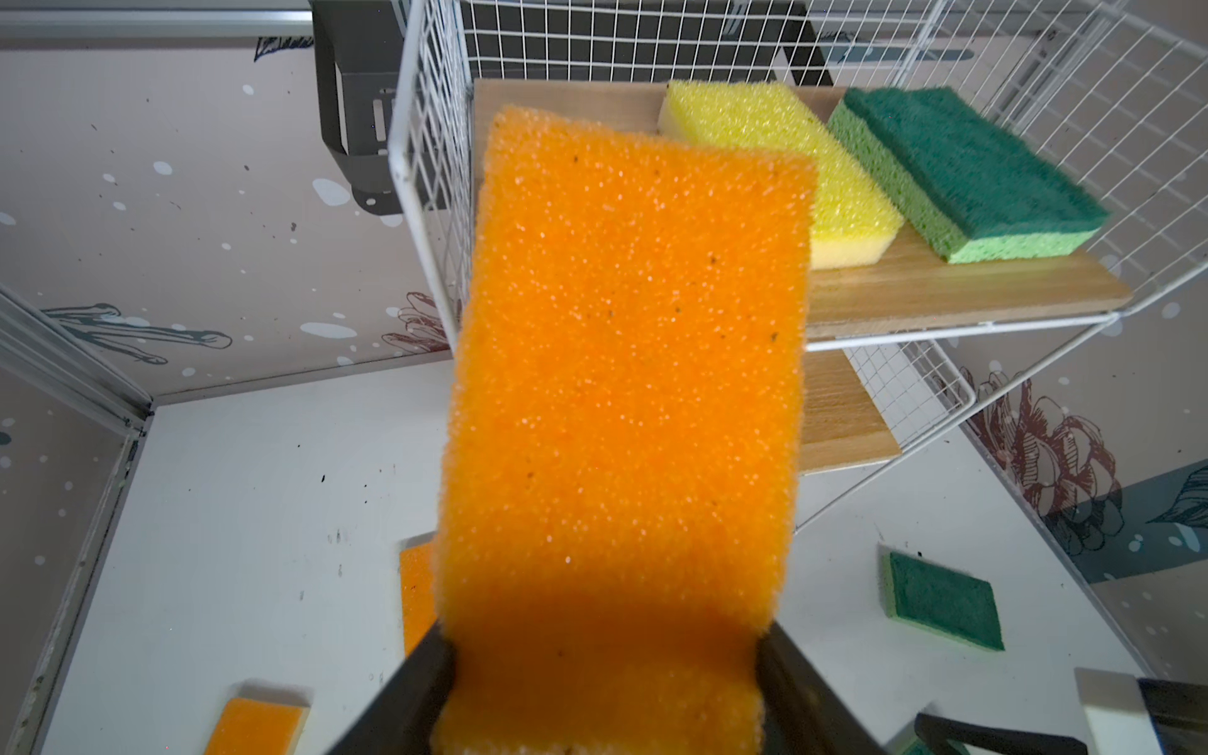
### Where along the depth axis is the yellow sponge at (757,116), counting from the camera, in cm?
20.7 centimeters.

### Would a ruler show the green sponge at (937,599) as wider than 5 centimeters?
Yes.

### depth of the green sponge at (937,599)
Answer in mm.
489 millimeters.

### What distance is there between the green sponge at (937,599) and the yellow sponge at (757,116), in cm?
55.7 centimeters.

